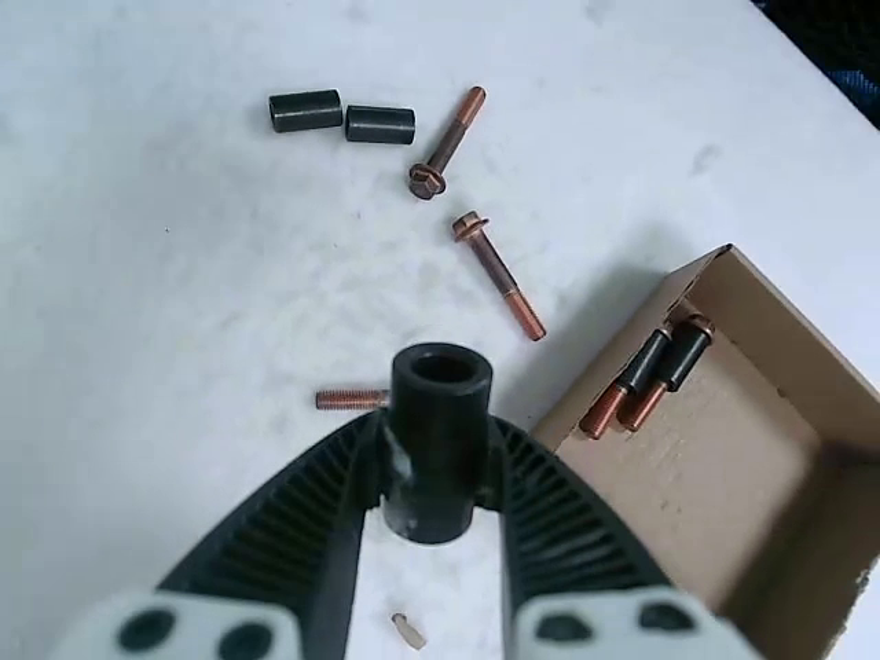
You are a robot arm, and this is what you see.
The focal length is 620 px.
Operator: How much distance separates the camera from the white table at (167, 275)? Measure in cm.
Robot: About 28.2cm from the camera.
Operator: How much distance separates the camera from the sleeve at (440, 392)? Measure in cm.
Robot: About 11.1cm from the camera.
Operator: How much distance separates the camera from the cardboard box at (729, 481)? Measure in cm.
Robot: About 32.9cm from the camera.
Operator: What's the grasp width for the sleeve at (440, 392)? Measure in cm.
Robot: I'd say 2.0cm.
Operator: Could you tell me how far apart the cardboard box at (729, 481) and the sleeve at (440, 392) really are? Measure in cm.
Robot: My estimate is 27.2cm.
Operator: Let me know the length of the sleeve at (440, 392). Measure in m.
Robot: It's 0.042m long.
